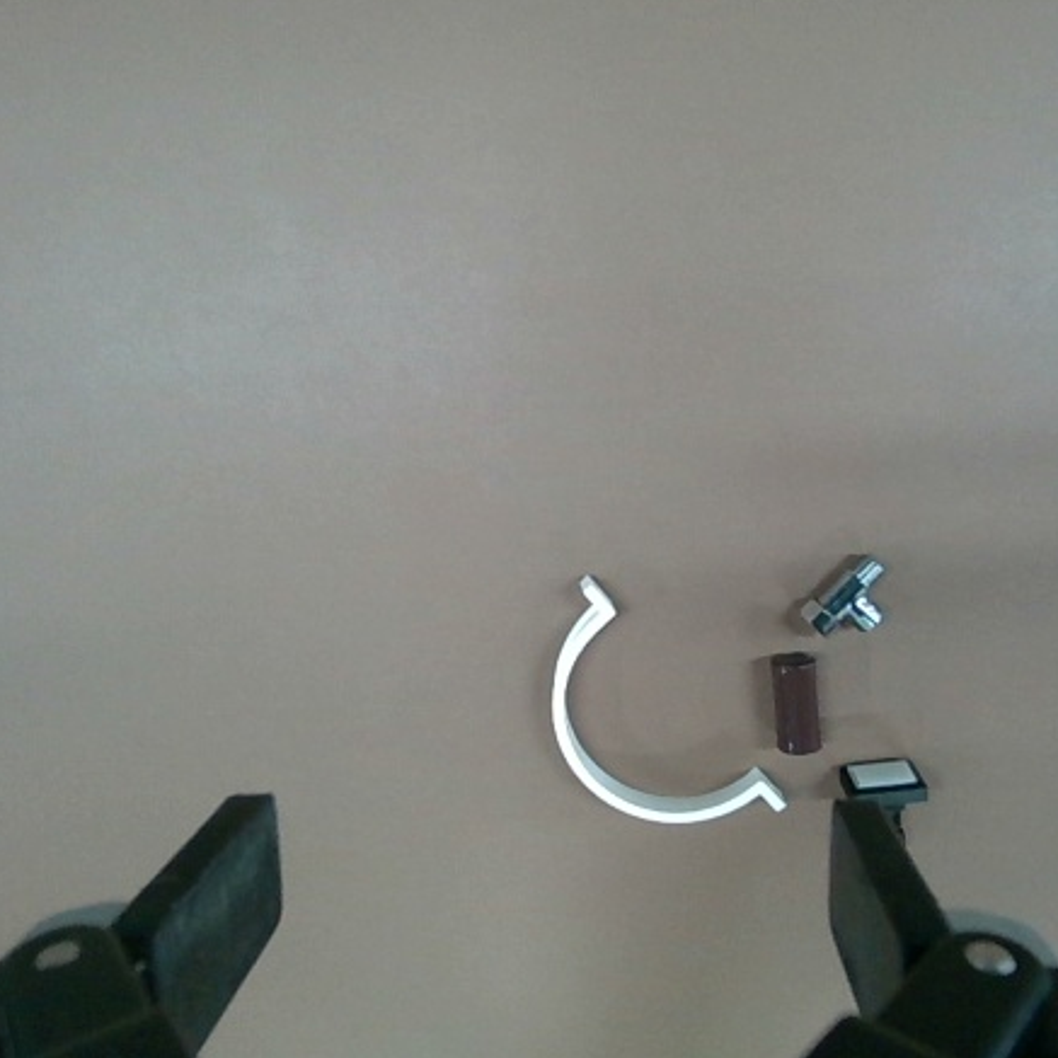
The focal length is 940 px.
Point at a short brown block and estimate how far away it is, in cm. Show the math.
Location: (797, 705)
Edge pixels: (791, 655), (801, 753)
Span in pixels = sqrt((801 - 791)^2 + (753 - 655)^2) = 99 px
Real span: about 6.5 cm
Distance from the camera = focal length * real span / span in pixels = 940 * 6.5 / 99 = 61.7 cm
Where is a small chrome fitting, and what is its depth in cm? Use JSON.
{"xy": [841, 596], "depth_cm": 60.2}
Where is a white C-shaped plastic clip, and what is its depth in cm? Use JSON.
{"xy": [667, 809], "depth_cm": 62.0}
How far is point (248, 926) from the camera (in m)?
0.14
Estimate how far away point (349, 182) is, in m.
0.58
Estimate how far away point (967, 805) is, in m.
0.64
